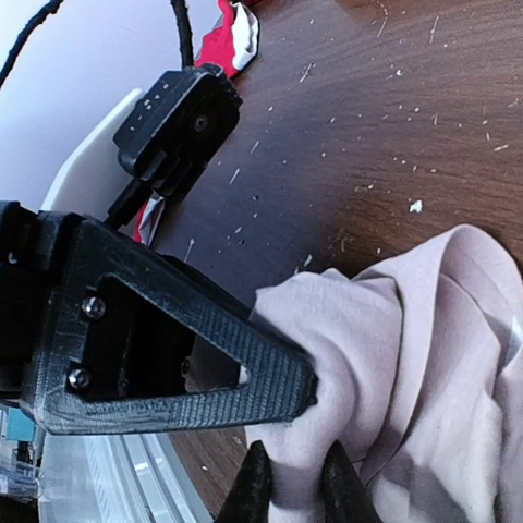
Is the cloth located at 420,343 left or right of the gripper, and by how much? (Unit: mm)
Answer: right by 30
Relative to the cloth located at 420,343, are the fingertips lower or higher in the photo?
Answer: lower
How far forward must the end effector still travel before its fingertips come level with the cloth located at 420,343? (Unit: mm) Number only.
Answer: 8
